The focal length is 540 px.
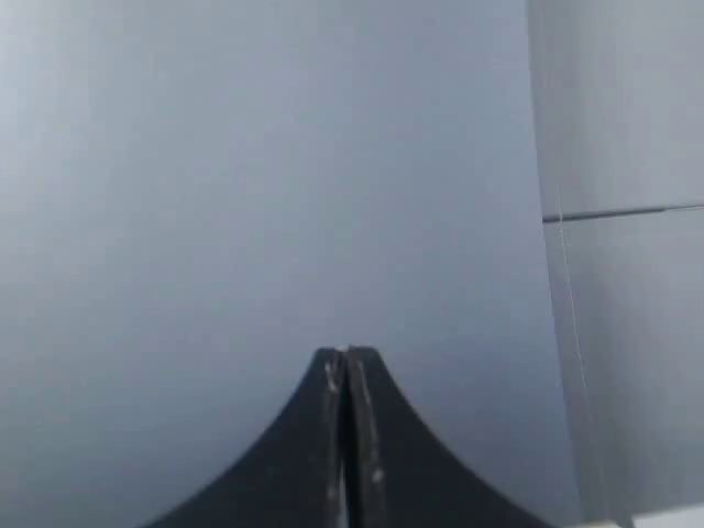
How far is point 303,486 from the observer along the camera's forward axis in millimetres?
70

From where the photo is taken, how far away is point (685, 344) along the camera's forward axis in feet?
2.556

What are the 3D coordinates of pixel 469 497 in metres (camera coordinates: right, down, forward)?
(0.015, 0.032, 0.068)

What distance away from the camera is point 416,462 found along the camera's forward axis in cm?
7.6

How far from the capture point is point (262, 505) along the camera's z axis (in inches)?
2.61

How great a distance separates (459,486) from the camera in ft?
0.233

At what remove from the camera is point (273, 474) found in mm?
73

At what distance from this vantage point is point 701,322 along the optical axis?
777 mm

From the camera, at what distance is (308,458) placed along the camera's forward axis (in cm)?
7.6

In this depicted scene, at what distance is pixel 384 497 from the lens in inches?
2.55
